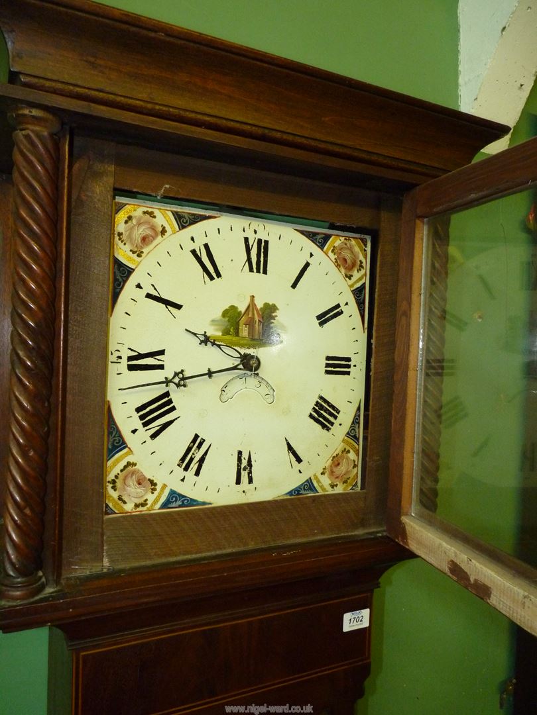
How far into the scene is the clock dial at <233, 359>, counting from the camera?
65.3 centimeters.

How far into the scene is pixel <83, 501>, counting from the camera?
58.8 centimeters.

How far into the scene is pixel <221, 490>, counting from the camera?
64.6 centimeters.

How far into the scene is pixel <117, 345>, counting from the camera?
60.1 centimeters.

